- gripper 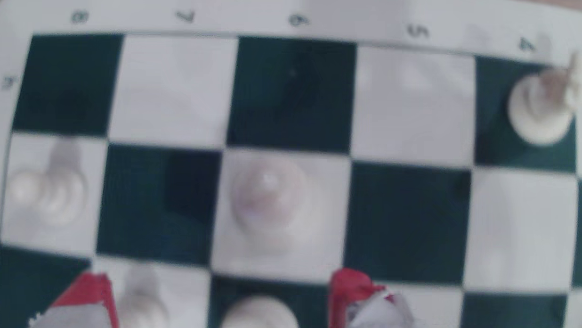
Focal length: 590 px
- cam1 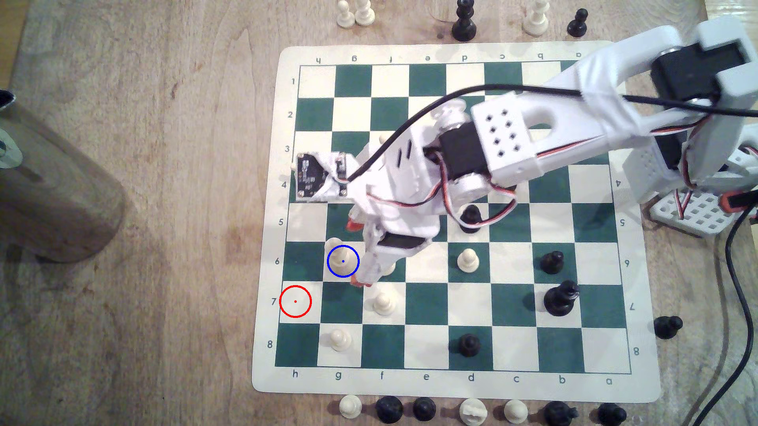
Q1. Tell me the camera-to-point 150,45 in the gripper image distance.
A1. 17.8 cm

